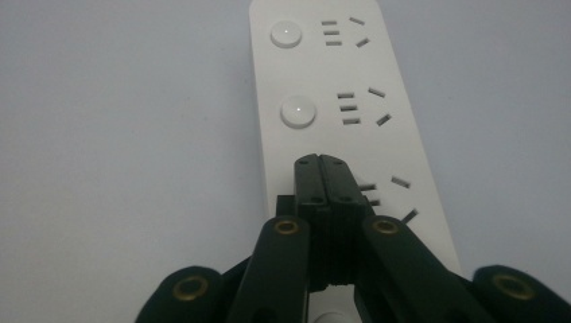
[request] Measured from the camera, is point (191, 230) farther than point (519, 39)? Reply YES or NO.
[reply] NO.
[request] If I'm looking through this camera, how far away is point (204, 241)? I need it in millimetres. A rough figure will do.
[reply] 133
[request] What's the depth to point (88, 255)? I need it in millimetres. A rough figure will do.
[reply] 127
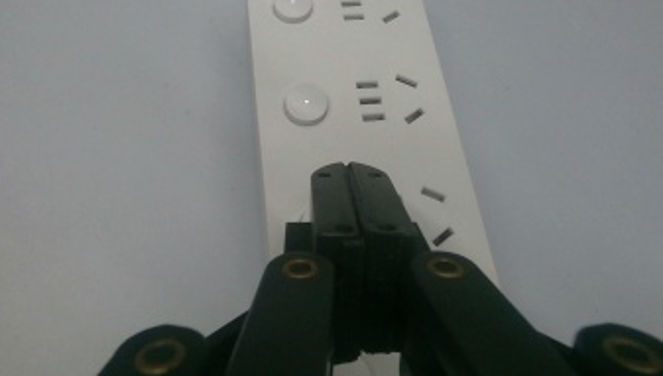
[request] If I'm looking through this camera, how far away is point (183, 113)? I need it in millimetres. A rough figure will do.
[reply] 169
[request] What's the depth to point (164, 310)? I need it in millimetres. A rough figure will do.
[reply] 144
